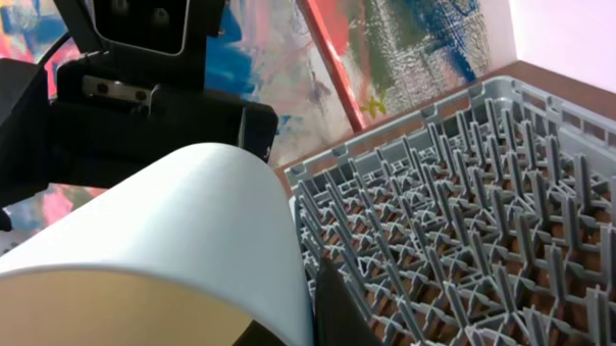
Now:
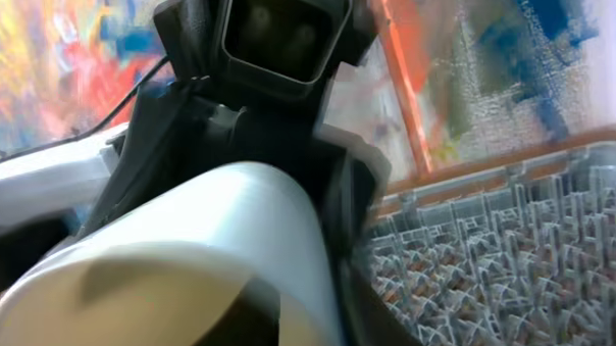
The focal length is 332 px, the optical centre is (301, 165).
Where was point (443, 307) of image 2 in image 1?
[377, 239]
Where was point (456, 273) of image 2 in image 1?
[387, 208]
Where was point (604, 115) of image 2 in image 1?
[501, 58]
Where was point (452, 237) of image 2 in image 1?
[383, 180]
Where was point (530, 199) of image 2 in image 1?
[442, 135]
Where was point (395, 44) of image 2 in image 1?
[313, 10]
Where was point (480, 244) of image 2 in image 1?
[406, 181]
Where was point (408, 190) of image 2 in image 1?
[340, 144]
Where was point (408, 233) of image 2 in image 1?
[346, 184]
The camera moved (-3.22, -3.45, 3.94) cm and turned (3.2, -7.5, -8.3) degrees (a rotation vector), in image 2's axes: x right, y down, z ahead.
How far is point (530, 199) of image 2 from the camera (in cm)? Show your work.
In image 1: (442, 135)
Lens distortion: small
With the camera's turn undone = (442, 135) rotated by (-3.2, 7.5, 8.3) degrees = (498, 177)
Shift in x = 498 - 530 = -32 px
Pixels from centre = 498 - 301 = 197 px
Depth = (focal length × move right - pixels from centre × move ahead) / shift = (332 × (-3.22) - 197 × 3.94) / (-32) = (-1069.04 - 776.18) / (-32) = -1845.22 / (-32) = 57.7 cm
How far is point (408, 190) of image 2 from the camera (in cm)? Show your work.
In image 1: (340, 144)
Lens distortion: small
With the camera's turn undone = (340, 144) rotated by (-3.2, 7.5, 8.3) degrees = (386, 171)
Shift in x = 386 - 408 = -22 px
Pixels from centre = 386 - 301 = 85 px
Depth = (focal length × move right - pixels from centre × move ahead) / shift = (332 × (-3.22) - 85 × 3.94) / (-22) = (-1069.04 - 334.9) / (-22) = -1403.94 / (-22) = 63.8 cm
